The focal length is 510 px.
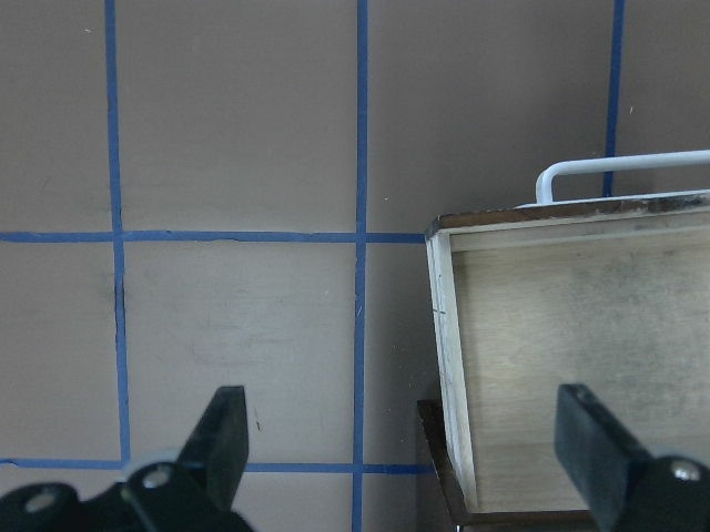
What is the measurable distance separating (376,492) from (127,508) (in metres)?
0.480

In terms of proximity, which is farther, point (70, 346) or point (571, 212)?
point (70, 346)

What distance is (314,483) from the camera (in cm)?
52.6

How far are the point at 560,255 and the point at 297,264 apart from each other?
9.59 inches

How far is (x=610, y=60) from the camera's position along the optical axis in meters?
0.494

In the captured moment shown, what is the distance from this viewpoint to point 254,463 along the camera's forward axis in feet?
1.721

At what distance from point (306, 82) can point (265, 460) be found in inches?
14.94

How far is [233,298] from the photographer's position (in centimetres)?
51.3

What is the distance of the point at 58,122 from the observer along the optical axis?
500mm

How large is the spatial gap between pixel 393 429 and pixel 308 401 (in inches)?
3.54

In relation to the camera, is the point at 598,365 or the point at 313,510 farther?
the point at 313,510

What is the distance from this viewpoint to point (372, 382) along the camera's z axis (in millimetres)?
519

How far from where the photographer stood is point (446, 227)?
1.113 ft

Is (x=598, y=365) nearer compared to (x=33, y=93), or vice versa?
(x=598, y=365)

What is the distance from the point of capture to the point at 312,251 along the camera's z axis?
50.9 centimetres

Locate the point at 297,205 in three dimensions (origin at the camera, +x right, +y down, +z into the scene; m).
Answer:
(-0.059, -0.061, 0.506)

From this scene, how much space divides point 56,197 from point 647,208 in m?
0.519

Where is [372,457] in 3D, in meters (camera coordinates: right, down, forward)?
(0.015, 0.193, 0.524)

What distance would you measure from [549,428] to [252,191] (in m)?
0.338

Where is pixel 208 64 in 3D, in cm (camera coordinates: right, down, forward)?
(-14.4, -19.6, 49.5)

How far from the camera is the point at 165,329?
51.5cm

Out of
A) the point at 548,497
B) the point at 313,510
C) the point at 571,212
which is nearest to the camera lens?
the point at 571,212

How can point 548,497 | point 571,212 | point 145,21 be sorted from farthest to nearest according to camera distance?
1. point 145,21
2. point 548,497
3. point 571,212
